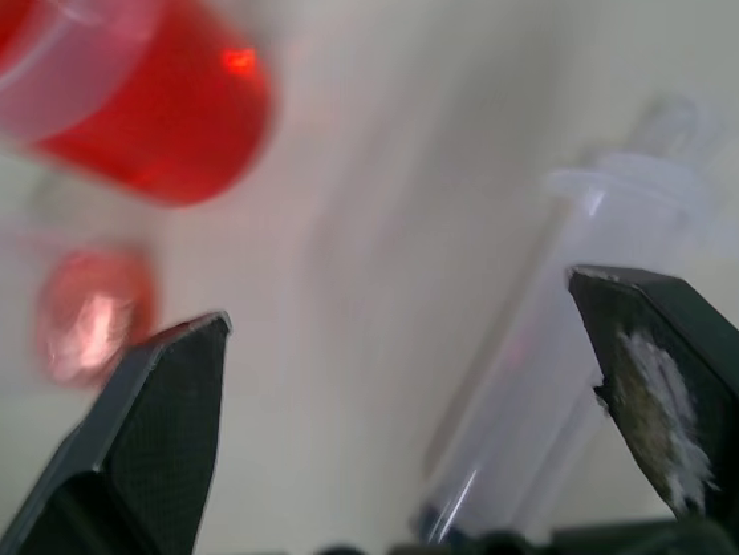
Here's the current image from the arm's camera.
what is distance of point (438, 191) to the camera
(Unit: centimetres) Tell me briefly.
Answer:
Around 18 centimeters.
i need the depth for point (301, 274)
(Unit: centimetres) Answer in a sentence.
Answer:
It's 18 centimeters away.
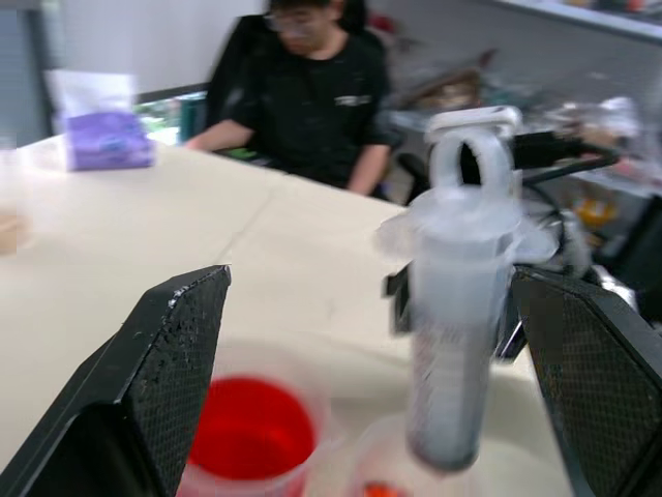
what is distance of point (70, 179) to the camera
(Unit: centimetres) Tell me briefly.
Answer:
Around 58 centimeters.
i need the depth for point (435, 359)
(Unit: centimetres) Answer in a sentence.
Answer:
It's 19 centimeters away.
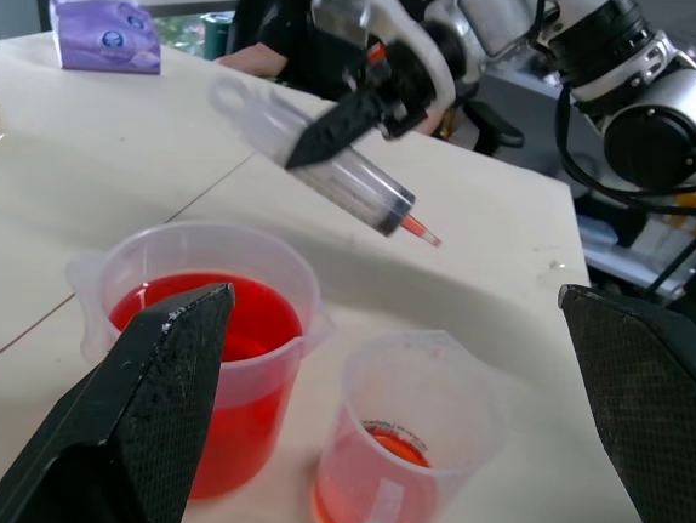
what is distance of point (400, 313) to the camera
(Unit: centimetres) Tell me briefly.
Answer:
Around 36 centimeters.
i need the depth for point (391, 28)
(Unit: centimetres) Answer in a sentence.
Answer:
It's 28 centimeters away.
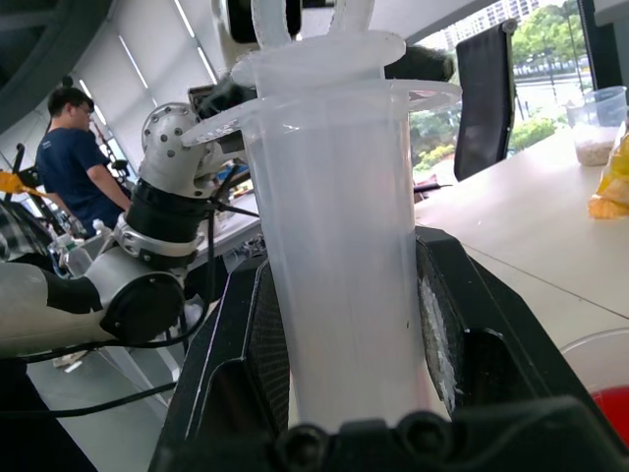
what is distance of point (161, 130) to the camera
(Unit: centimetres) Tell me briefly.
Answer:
Around 28 centimeters.
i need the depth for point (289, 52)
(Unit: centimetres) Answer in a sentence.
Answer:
It's 7 centimeters away.
